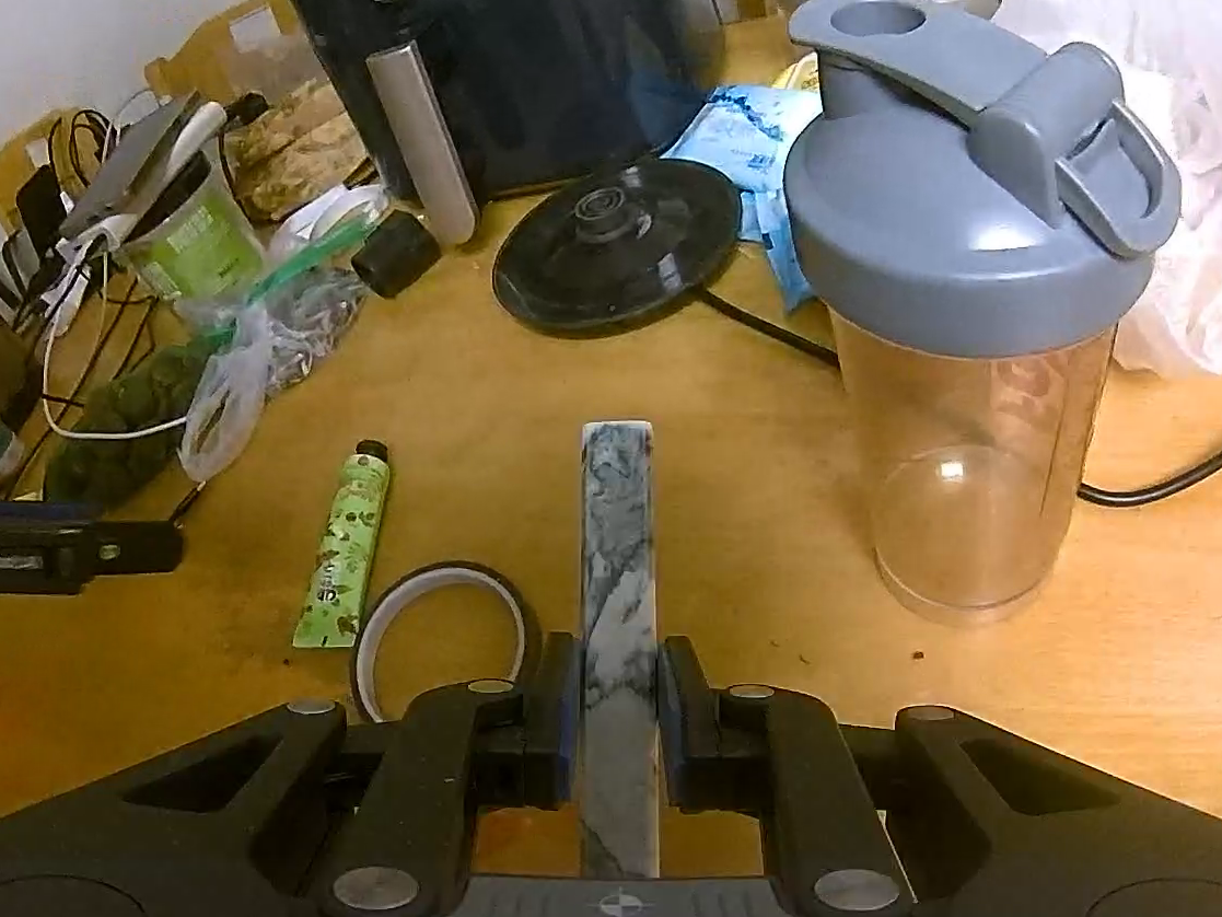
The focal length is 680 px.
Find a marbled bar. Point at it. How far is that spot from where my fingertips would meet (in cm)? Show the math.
Where the fingertips would meet: at (634, 624), depth ≈ 12.9 cm
Marbled bar: at (616, 559), depth ≈ 12.4 cm
Forward = object depth - fingertip depth = 12.4 - 12.9 = -0.5 cm
Right of the fingertips ≈ -0.3 cm
Down from the fingertips ≈ -1.4 cm
Distance = sqrt(forward^2 + right^2 + down^2) = sqrt((-0.5)^2 + (-0.3)^2 + (-1.4)^2) = 1.5 cm
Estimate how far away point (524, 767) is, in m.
0.081
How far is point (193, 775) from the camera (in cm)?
6.2
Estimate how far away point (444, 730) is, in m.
0.079
